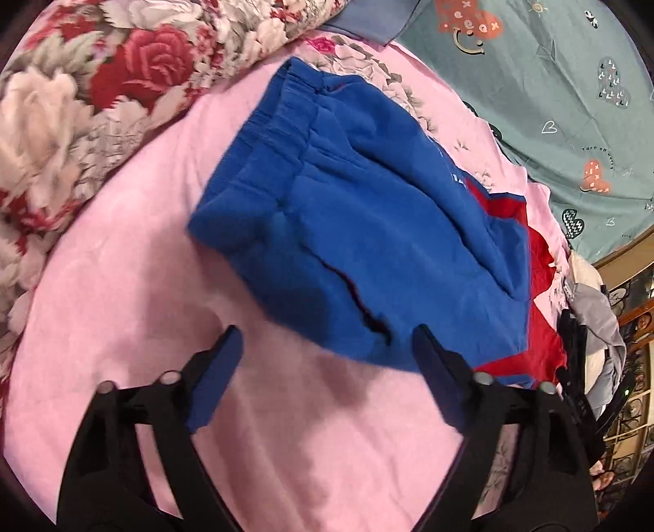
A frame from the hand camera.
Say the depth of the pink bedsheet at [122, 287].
About 10.2 cm.

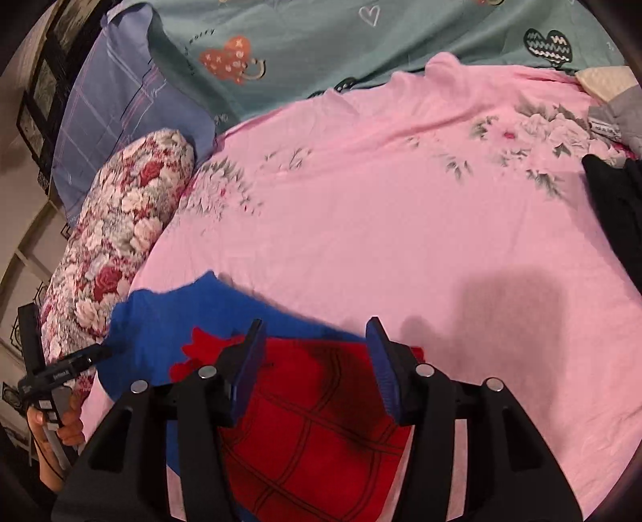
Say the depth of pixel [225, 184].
About 42.6 cm.

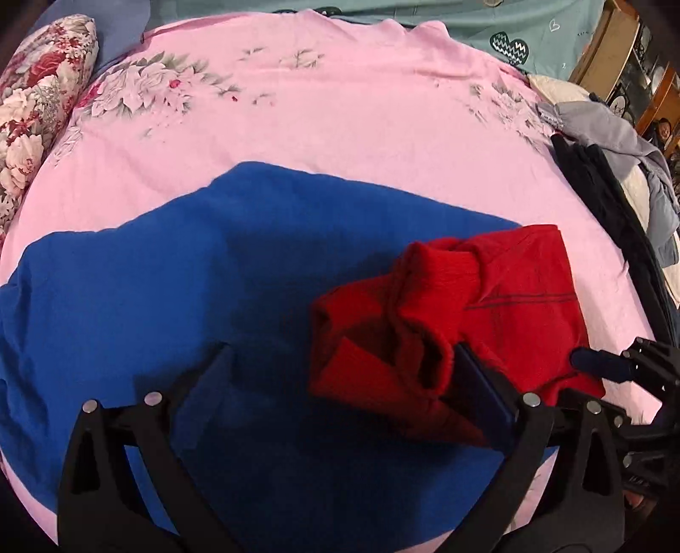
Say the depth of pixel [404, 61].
About 26.8 cm.

